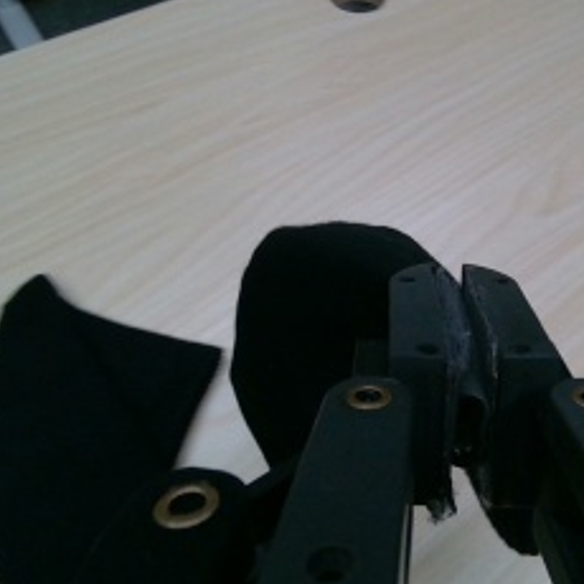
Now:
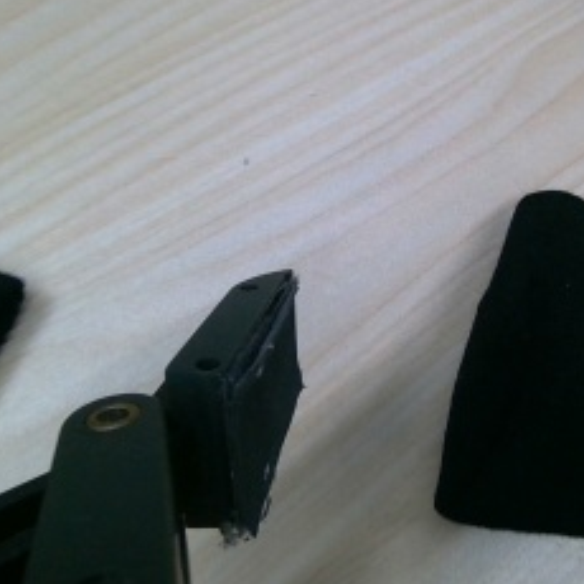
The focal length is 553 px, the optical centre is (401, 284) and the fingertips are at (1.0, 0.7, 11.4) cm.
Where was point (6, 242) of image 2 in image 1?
[222, 326]
